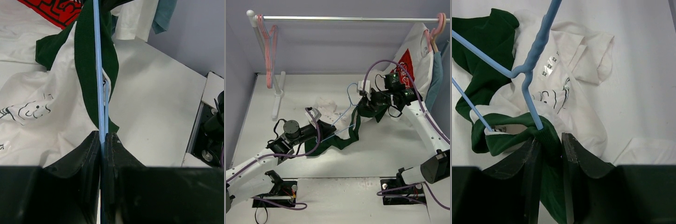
Relative to the spot at (588, 104), the spot at (650, 54) is further back by 6.7 centimeters.
The distance between the lens and the spot at (628, 106) is 45.9 centimeters.
From where the picture was taken, the crumpled plain white cloth garment near (581, 51) is about 41.9 centimeters away.
